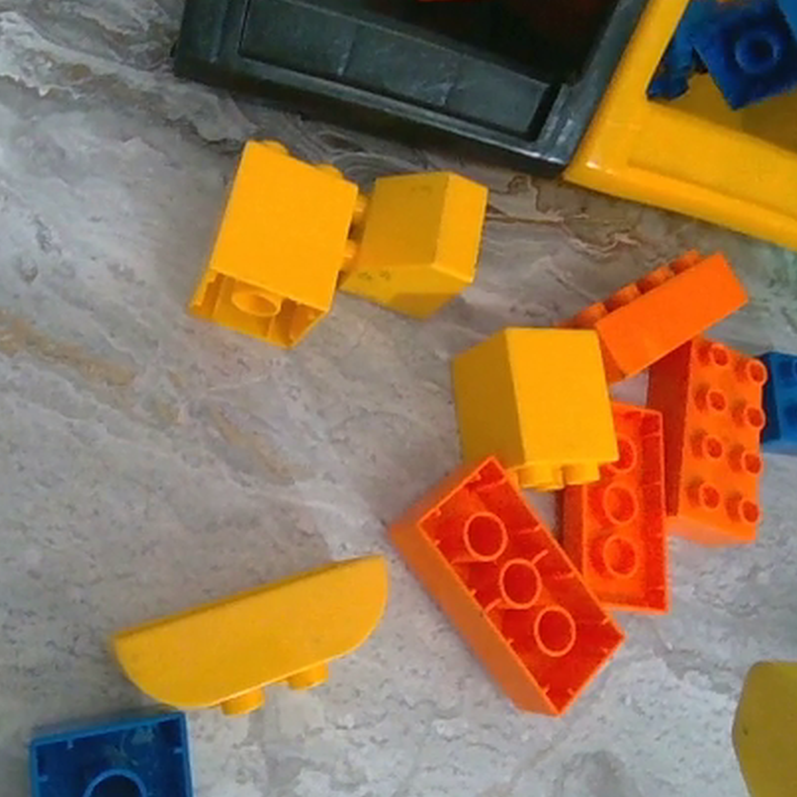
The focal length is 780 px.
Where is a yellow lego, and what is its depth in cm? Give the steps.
Position in the image: (212, 655)
Edges: (139, 686), (382, 608)
Size in pixels = sqrt((382 - 139)^2 + (686 - 608)^2) = 255 px
Real size ≈ 5.6 cm
Distance from the camera = focal length * real size / size in pixels = 780 * 5.6 / 255 = 17.1 cm
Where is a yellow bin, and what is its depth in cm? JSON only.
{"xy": [796, 171], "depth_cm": 25.6}
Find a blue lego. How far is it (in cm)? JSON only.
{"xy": [111, 784], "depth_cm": 16.6}
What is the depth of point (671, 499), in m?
0.240
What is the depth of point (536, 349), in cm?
21.5
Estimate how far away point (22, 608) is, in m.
0.181
